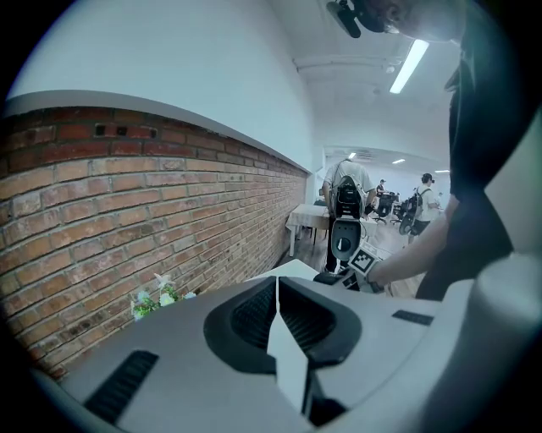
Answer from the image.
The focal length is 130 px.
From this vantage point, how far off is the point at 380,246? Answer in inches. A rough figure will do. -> Roughly 94 in
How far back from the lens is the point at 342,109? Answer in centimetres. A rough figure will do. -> Roughly 228 cm
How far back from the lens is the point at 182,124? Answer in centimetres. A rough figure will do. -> Roughly 41 cm
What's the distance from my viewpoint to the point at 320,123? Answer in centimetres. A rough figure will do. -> Roughly 259 cm
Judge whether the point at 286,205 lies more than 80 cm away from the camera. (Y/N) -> Y
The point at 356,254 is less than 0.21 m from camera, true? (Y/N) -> N
